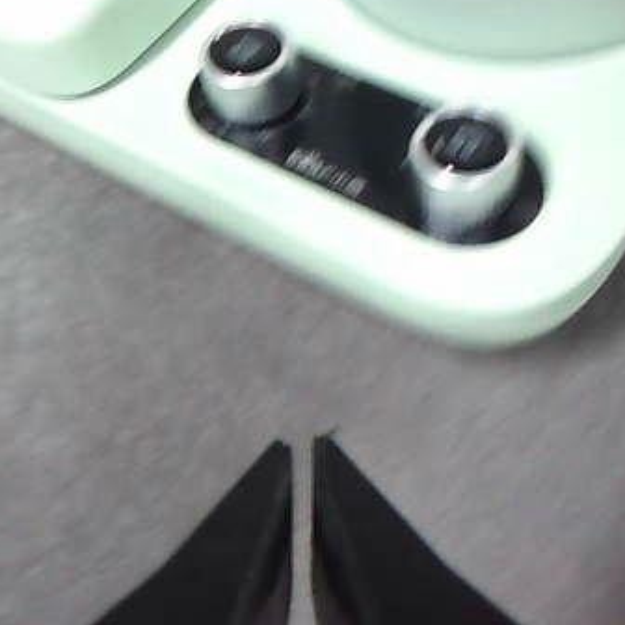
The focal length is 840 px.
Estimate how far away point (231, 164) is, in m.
0.289
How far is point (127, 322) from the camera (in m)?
0.325
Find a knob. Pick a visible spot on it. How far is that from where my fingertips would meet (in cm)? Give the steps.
Where the fingertips would meet: pixel (304, 468), depth ~ 12.3 cm
Knob: pixel (252, 82), depth ~ 28.4 cm
Ahead = object depth - fingertip depth = 28.4 - 12.3 = 16.1 cm
Right of the fingertips ~ -1.6 cm
Down from the fingertips ~ -9.2 cm
Straight-line distance = sqrt(ahead**2 + right**2 + down**2) = sqrt(16.1**2 + (-1.6)**2 + (-9.2)**2) = 18.6 cm
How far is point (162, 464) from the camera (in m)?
0.291
